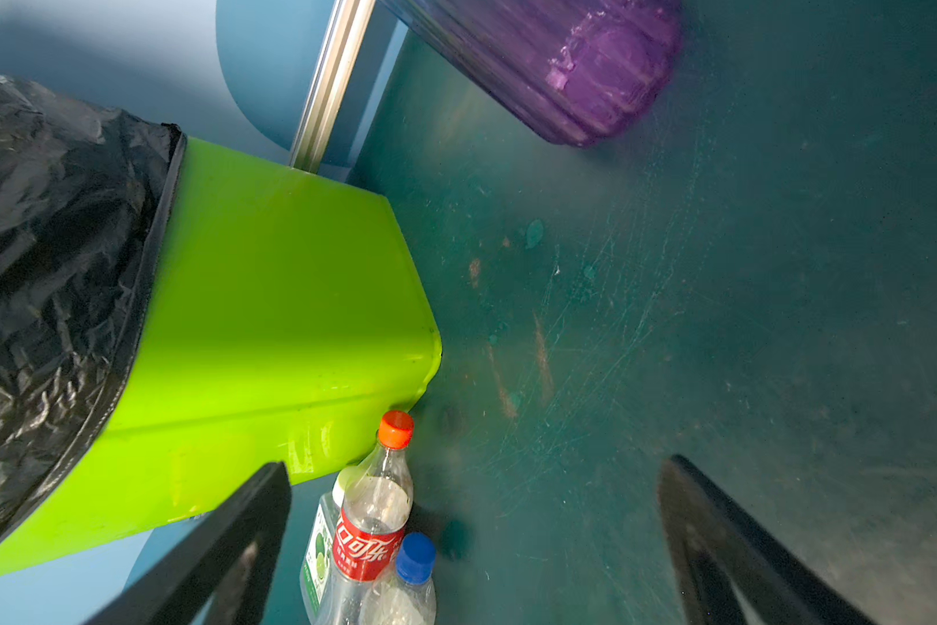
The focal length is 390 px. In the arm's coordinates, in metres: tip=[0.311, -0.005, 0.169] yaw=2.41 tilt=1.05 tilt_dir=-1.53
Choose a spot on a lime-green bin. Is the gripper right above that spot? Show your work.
Lime-green bin: pixel (275, 311)
Spot straight below the gripper: (702, 409)
Gap right in the picture ≈ -0.220 m
Gap up in the picture ≈ 0.051 m
Picture right, in the arm's axes = (cos(yaw), sin(yaw)) = (cos(2.41), sin(2.41)) = (-0.744, 0.668)
Picture up, in the arm's axes = (-sin(yaw), cos(yaw)) = (-0.668, -0.744)
Move = gap right * picture right + gap up * picture up = -0.220 * (-0.744, 0.668) + 0.051 * (-0.668, -0.744) = (0.130, -0.185) m
Target = tip + move = (0.311, -0.005) + (0.130, -0.185) = (0.441, -0.190) m
Distance to move = sqrt(0.130^2 + (-0.185)^2) = 0.226 m
Lined up (within 0.02 m)? 0.226 >= 0.02, so no
